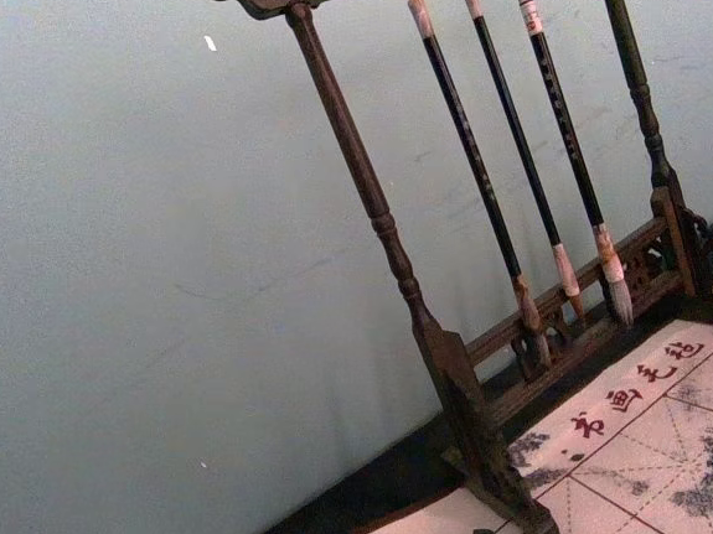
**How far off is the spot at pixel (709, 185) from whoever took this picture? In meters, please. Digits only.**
0.502

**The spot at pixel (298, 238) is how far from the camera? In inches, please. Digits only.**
14.6

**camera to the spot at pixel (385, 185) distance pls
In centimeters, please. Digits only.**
38.7

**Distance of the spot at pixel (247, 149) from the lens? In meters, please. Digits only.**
0.349

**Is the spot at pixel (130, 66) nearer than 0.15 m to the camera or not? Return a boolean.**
False

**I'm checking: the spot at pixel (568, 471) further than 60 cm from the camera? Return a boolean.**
False

